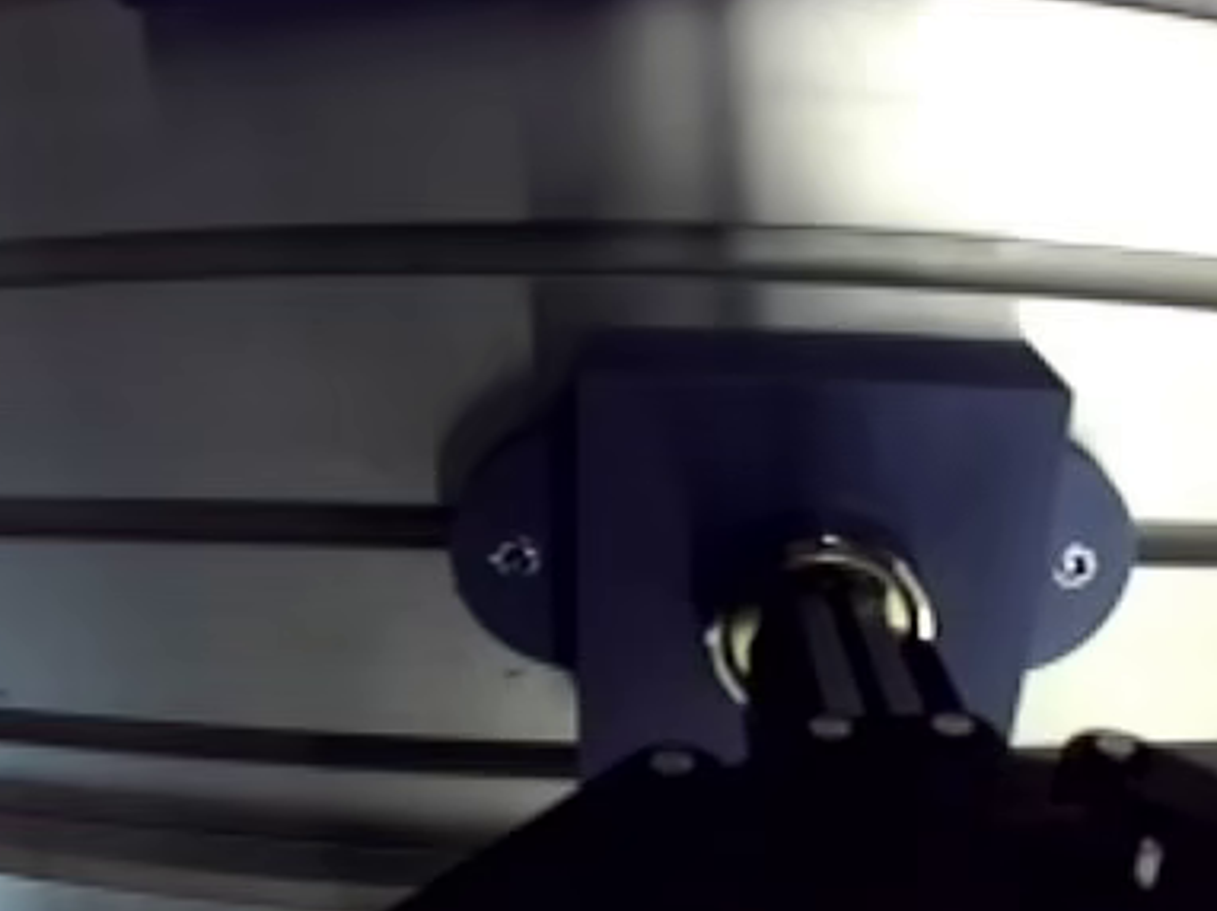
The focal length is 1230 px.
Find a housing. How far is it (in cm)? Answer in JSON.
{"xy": [676, 457], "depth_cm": 18.0}
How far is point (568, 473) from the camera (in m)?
0.190
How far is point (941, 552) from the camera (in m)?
0.185
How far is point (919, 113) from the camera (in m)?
0.179
